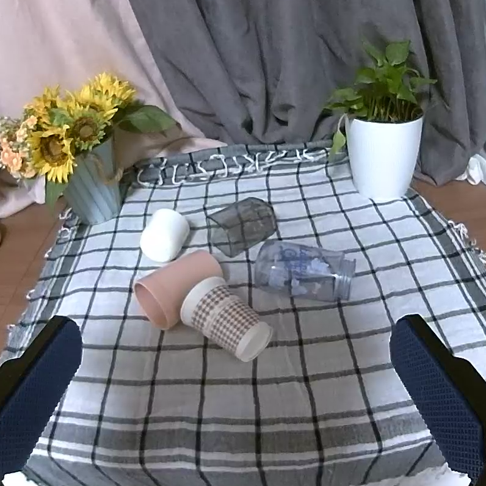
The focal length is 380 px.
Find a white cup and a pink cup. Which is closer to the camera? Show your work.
White cup: at (164, 234), depth ≈ 56.4 cm
Pink cup: at (176, 287), depth ≈ 44.7 cm
Depths: 44.7 < 56.4
Closer: pink cup
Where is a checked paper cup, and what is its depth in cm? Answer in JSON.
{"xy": [226, 314], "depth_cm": 40.4}
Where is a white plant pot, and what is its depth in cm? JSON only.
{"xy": [384, 157], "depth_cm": 58.4}
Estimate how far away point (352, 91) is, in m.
0.568
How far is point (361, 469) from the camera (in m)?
0.305
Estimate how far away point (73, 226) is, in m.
0.718
